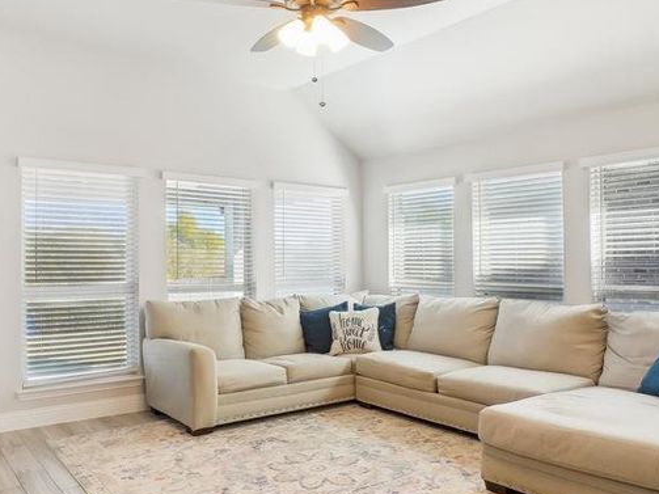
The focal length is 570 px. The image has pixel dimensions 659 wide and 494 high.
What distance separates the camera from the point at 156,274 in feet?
16.4

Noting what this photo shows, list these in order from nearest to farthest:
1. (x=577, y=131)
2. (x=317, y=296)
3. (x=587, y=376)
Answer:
(x=587, y=376) → (x=577, y=131) → (x=317, y=296)

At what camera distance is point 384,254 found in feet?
20.7

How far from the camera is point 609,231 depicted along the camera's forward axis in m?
4.39

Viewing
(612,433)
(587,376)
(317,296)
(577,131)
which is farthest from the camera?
(317,296)

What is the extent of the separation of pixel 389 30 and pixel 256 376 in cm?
274

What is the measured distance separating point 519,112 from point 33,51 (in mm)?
3893

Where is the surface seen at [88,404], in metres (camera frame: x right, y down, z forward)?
(-1.92, 1.26, 4.60)

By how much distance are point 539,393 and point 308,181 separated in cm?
342

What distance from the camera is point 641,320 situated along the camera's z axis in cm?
369

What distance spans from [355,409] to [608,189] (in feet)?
8.79

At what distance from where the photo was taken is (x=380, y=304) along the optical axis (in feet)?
18.3

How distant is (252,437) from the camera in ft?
13.2

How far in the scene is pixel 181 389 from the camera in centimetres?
416

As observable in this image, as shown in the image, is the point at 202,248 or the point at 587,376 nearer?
the point at 587,376

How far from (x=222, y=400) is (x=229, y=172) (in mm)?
2279

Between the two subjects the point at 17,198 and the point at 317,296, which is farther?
the point at 317,296

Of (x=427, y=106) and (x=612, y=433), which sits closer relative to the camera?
(x=612, y=433)

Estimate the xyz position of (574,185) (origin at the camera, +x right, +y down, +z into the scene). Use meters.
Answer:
(1.99, -0.49, 4.60)

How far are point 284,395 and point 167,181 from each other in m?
2.14

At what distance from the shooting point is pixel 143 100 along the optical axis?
5043 millimetres

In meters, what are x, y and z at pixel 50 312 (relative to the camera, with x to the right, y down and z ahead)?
(-2.16, 0.52, 4.52)

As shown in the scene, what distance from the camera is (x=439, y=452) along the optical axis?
11.9ft
